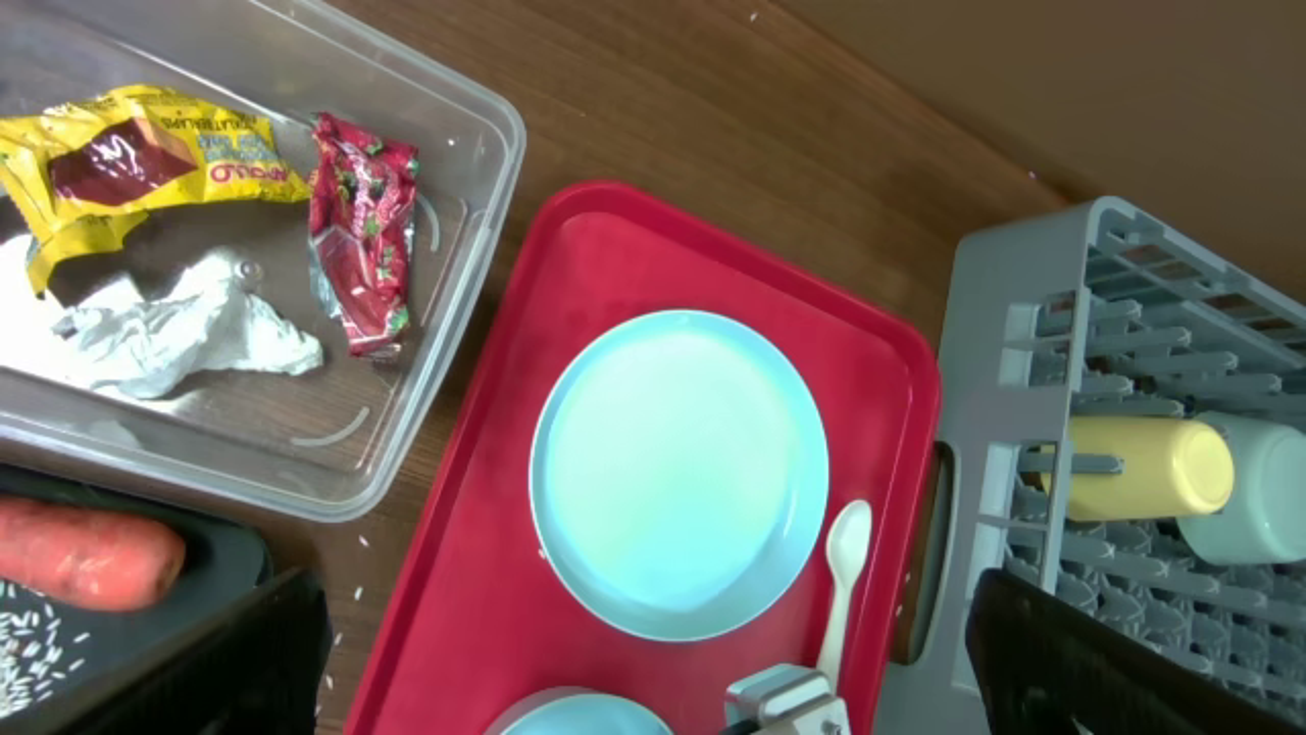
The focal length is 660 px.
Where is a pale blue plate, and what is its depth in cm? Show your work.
Pixel: (678, 452)
Edges: (679, 311), (679, 640)
Size in the image = 640 - 311 = 329 px
Real size ≈ 18.6 cm
Depth = focal length * real size / size in the image = 660 * 18.6 / 329 = 37.3 cm
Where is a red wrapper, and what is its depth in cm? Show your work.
Pixel: (364, 176)
Edges: (355, 356), (365, 131)
Size in the image = sqrt((365 - 355)^2 + (356 - 131)^2) = 225 px
Real size ≈ 11.0 cm
Depth = focal length * real size / size in the image = 660 * 11.0 / 225 = 32.3 cm
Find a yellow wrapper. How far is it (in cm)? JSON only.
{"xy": [133, 152], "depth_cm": 26.8}
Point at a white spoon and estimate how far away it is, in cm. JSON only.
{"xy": [849, 531], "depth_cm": 42.4}
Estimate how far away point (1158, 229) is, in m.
0.435
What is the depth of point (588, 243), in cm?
38.9
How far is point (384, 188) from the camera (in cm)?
33.1
